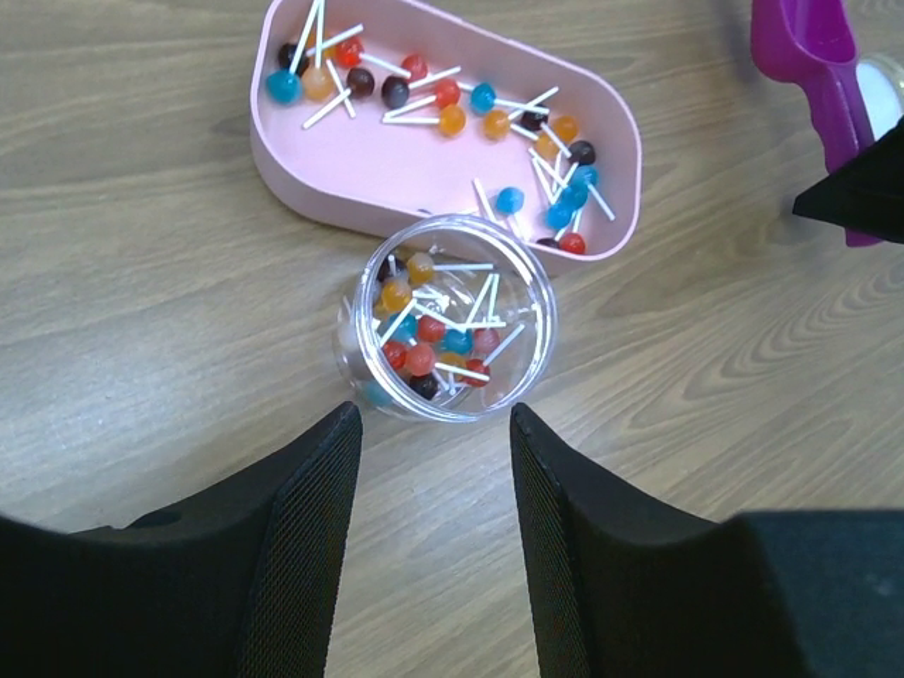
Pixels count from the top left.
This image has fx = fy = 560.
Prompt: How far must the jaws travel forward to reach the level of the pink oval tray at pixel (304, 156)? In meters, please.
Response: 0.155 meters

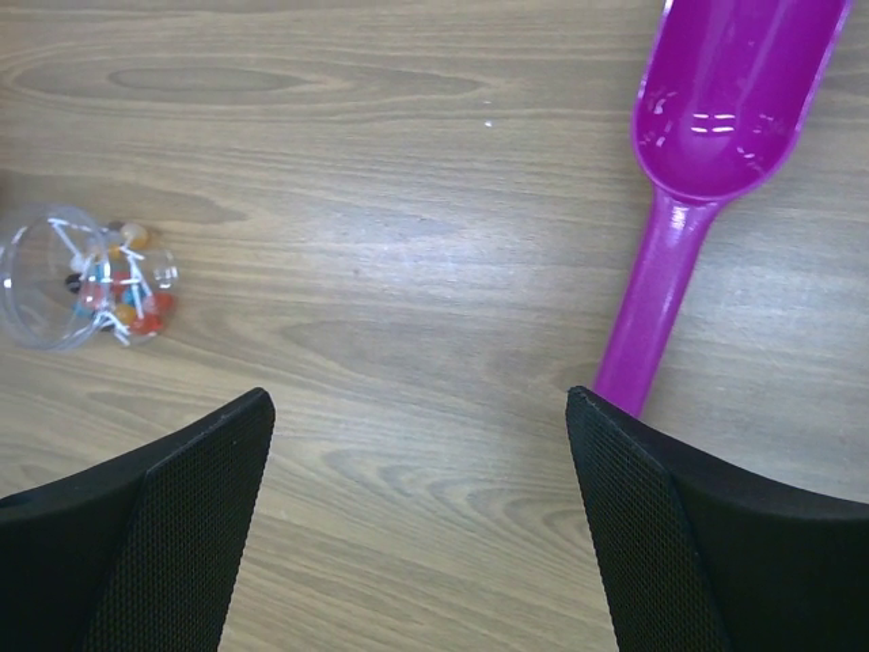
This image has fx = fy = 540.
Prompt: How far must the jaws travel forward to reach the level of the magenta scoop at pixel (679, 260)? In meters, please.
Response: 0.071 meters

